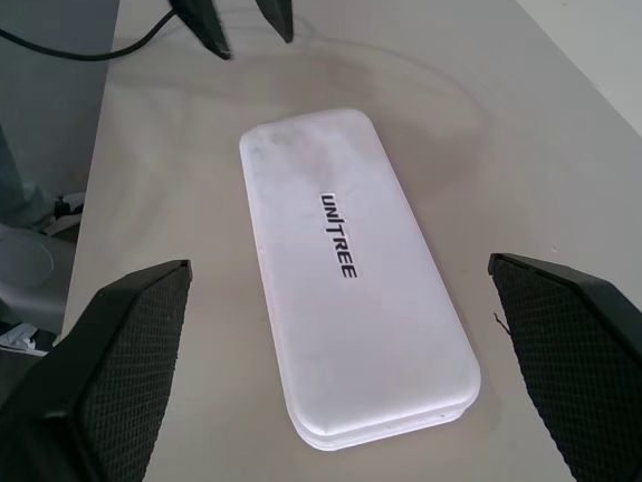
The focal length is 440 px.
Input: Tell me the distance from the viewpoint to pixel (103,116).
Output: About 342 mm.
Input: What's the camera depth reading for pixel (107,389)?
Output: About 60 mm.
Input: Need depth of pixel (269,312) from the camera.
Output: About 228 mm.
